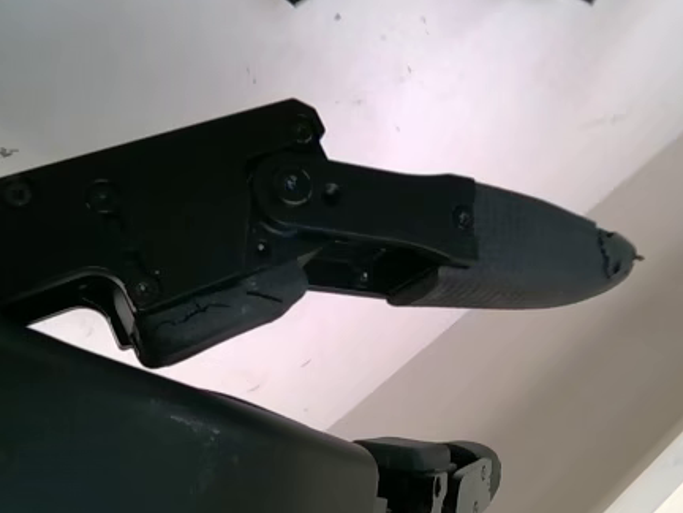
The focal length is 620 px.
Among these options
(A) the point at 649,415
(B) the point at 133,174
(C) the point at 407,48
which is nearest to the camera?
(B) the point at 133,174

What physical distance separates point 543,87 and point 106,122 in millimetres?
328

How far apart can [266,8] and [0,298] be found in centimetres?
20.1

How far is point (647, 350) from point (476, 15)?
705 millimetres

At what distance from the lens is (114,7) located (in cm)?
20.4

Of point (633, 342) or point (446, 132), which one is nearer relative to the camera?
point (446, 132)

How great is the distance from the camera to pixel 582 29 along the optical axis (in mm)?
433

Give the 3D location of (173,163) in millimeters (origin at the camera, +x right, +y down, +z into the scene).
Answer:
(-22, -12, 81)

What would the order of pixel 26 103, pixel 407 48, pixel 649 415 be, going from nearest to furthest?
1. pixel 26 103
2. pixel 407 48
3. pixel 649 415

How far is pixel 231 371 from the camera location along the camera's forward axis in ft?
1.443

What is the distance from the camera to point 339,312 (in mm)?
498

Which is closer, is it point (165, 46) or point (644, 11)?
point (165, 46)

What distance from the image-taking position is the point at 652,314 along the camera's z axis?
35.24 inches

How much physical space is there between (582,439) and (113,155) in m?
0.879

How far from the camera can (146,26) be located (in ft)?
0.707

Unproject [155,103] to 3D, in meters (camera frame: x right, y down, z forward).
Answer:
(-0.070, -0.057, 0.237)

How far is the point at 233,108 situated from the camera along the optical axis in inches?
10.45

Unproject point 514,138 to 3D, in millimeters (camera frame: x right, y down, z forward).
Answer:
(131, -89, 477)

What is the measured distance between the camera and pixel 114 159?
0.078 meters

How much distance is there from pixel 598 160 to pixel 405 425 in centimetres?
38.0

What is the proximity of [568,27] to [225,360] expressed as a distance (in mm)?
319

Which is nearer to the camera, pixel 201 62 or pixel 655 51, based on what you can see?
pixel 201 62

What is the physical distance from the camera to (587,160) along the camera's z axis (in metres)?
0.627
